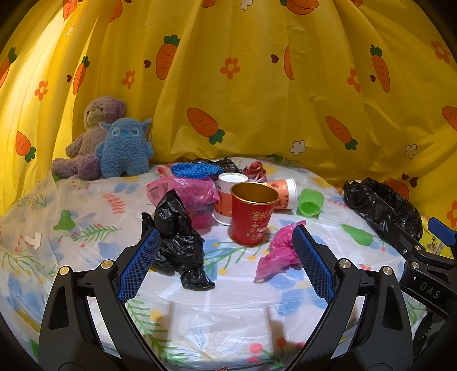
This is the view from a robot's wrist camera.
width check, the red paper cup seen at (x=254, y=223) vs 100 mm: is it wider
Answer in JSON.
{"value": false}
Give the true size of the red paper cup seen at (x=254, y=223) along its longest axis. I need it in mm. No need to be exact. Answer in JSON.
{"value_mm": 100}
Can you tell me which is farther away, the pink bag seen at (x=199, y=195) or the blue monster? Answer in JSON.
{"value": "blue monster"}
